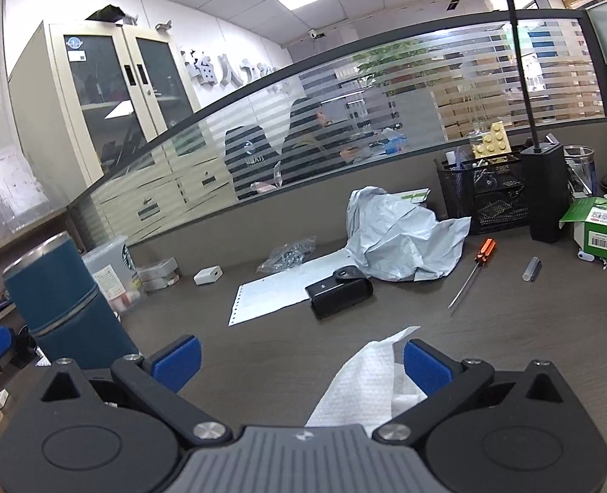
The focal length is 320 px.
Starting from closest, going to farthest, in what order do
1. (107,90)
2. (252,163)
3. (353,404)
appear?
(353,404), (252,163), (107,90)

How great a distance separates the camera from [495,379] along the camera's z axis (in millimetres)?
72

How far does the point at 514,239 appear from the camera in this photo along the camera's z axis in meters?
0.373

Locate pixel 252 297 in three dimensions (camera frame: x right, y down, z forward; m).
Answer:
(-0.083, 0.083, 0.510)

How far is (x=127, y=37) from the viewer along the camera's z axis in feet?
3.256

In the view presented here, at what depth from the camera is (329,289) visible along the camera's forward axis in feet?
1.244

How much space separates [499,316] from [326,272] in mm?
283

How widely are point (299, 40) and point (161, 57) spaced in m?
3.778

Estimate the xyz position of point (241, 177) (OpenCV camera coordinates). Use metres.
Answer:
(-0.125, -0.142, 0.626)

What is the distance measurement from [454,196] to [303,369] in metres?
0.336

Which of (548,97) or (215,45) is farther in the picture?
(215,45)

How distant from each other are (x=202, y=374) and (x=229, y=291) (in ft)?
0.771

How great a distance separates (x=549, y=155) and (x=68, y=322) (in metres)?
0.491

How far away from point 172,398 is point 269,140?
566mm

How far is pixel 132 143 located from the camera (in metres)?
1.023

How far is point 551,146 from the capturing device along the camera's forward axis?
11.89 inches

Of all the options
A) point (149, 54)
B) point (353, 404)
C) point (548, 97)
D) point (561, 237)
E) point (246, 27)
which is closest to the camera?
point (353, 404)

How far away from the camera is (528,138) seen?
1.372 ft

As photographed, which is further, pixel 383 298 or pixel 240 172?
pixel 240 172

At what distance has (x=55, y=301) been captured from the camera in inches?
5.62

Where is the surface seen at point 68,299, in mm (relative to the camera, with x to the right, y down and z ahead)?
(-142, 30, 149)

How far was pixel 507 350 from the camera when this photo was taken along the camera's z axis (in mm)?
220

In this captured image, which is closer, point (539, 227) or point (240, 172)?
point (539, 227)
